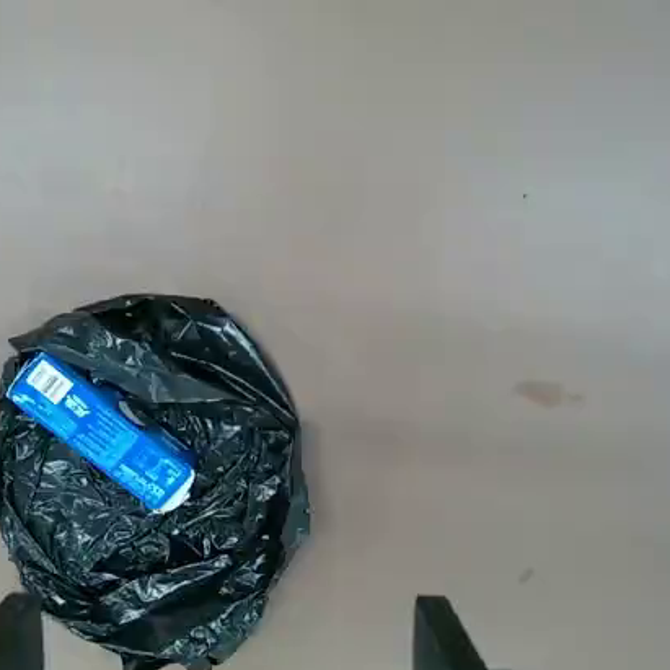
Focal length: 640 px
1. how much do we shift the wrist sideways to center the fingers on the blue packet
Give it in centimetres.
14.8cm to the left
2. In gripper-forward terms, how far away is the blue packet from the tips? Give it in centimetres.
41.5cm
